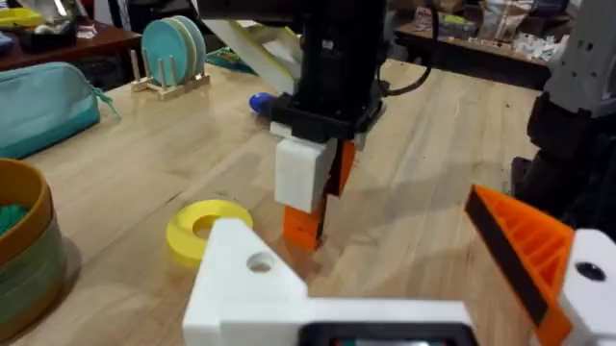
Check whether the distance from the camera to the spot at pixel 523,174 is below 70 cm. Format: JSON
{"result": true}
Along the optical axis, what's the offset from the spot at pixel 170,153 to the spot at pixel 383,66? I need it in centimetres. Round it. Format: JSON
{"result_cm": 36}
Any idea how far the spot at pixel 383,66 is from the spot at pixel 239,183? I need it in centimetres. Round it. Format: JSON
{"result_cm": 56}
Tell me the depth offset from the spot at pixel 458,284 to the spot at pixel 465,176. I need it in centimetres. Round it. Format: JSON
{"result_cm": 16}
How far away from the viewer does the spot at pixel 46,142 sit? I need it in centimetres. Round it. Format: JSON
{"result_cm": 49}
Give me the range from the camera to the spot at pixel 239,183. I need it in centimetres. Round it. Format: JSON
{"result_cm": 46}
